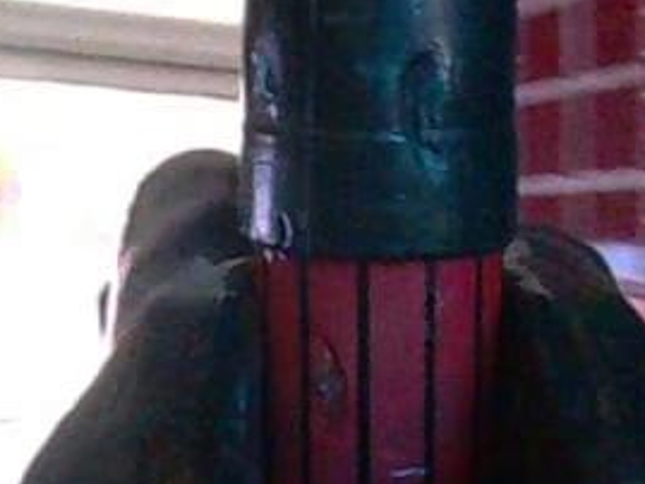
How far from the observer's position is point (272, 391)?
0.249 ft

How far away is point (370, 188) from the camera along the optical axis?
0.07 meters

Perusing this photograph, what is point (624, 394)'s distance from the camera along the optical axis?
0.227 feet

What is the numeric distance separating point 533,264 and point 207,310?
0.03 m

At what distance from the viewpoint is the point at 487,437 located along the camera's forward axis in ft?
0.26

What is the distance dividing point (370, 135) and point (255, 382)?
2.0 centimetres

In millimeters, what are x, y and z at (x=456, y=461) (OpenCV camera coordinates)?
(10, 17, 77)

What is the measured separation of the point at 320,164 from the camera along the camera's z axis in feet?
0.24

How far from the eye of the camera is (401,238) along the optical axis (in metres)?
0.07

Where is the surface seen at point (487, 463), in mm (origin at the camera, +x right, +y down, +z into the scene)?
(13, 18, 79)

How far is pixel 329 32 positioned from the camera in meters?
0.07

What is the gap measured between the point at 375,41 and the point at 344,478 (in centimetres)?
3.4

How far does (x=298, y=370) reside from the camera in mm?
76

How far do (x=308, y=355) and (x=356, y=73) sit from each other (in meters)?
0.02

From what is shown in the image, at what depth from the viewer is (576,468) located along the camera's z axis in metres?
0.07

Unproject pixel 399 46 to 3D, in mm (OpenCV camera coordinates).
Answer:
(6, -15, 73)
